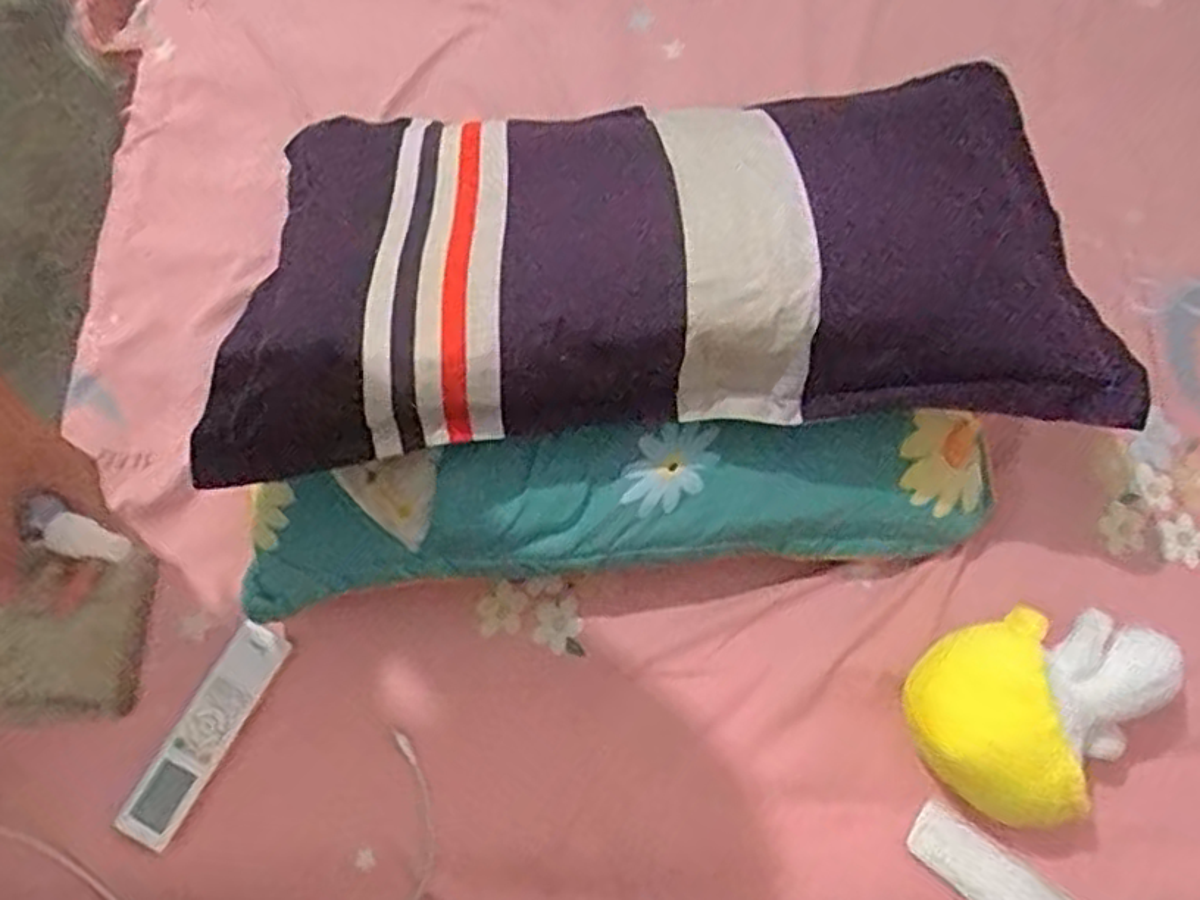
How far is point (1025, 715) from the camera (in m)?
0.691
